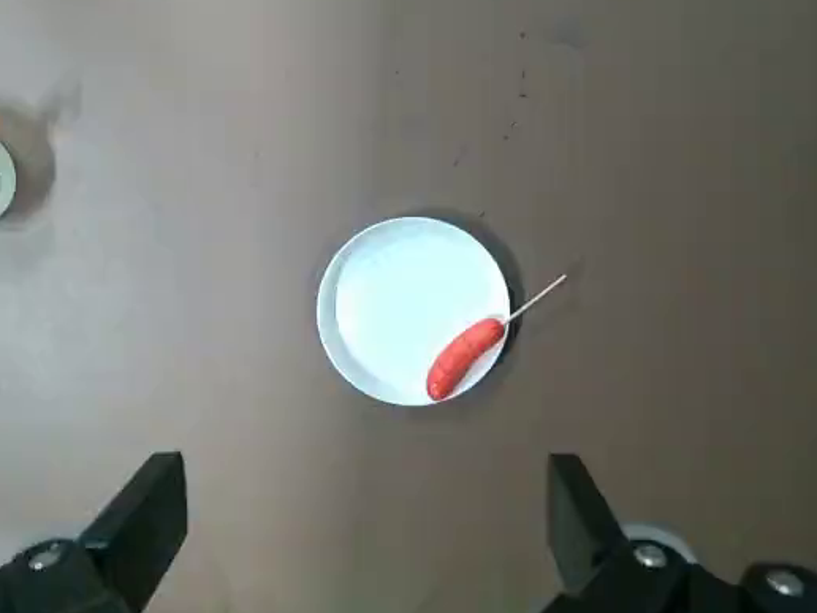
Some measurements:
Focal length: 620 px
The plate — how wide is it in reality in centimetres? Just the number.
18.7

